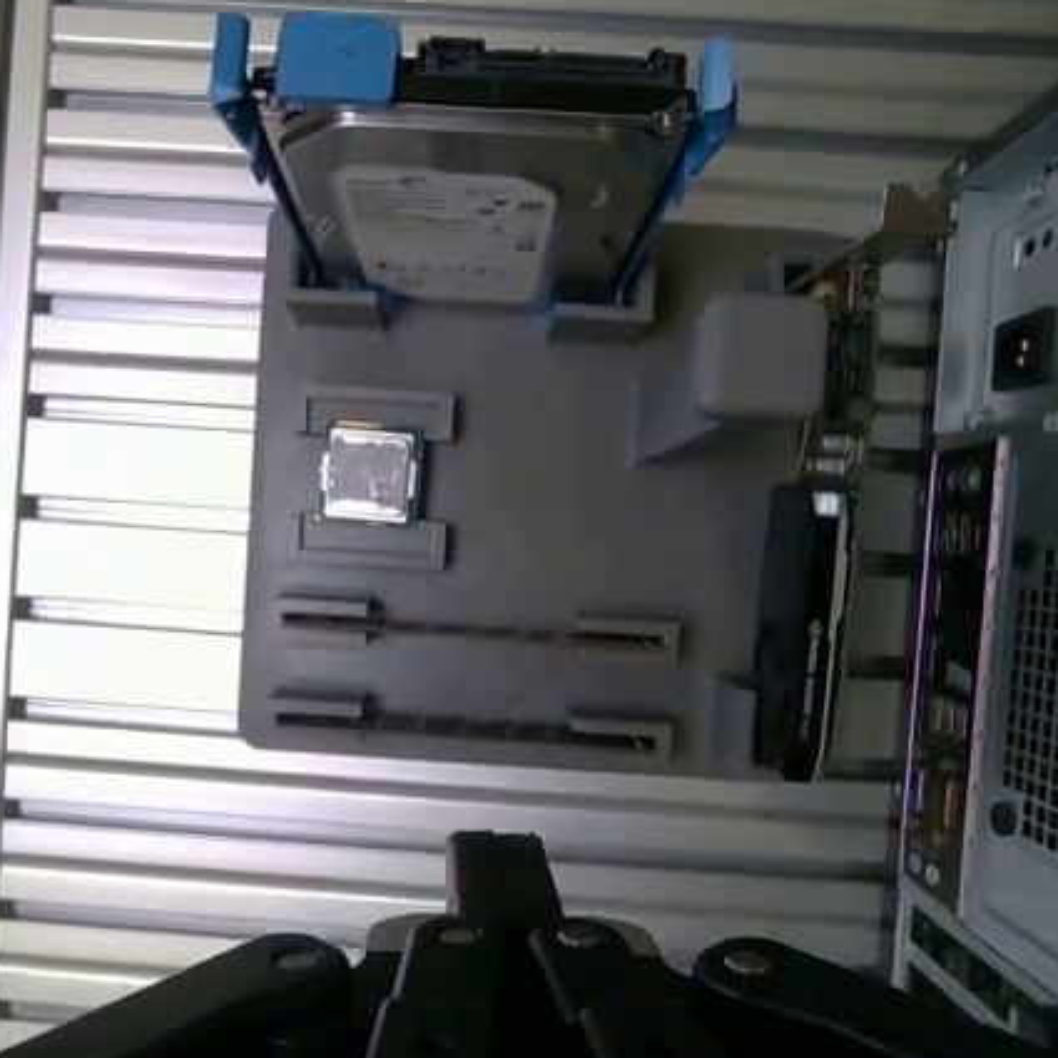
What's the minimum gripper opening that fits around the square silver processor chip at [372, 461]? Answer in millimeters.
35 mm
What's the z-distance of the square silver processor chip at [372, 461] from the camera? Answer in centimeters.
36 cm
